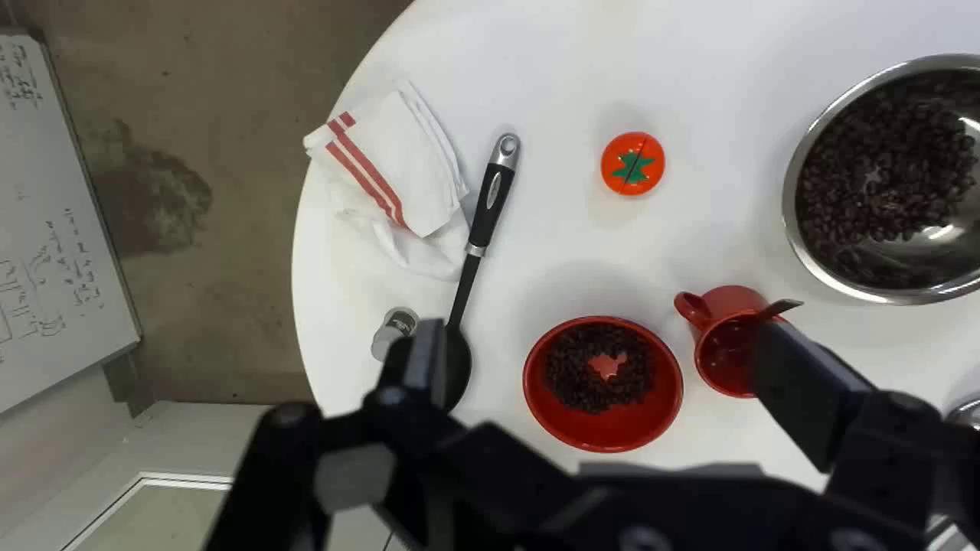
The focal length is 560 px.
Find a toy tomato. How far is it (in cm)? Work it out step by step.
Position in the image: (634, 161)
Endpoints: (601, 163), (664, 163)
Span in the image = 664 − 601 = 63 px
Physical span ≈ 5.7 cm
Depth = focal length × physical span ÷ span in the image = 560 × 5.7 ÷ 63 = 50.7 cm
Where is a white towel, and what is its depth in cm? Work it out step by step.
Position in the image: (383, 154)
Endpoints: (354, 108), (443, 279)
Span in the image = √((443 − 354)² + (279 − 108)²) = 193 px
Physical span ≈ 19.8 cm
Depth = focal length × physical span ÷ span in the image = 560 × 19.8 ÷ 193 = 57.5 cm
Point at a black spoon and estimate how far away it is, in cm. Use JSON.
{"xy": [498, 177], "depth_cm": 56.8}
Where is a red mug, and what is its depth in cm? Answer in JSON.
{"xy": [720, 312], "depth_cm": 50.4}
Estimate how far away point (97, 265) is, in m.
1.638
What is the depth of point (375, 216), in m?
0.619
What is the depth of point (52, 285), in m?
1.501
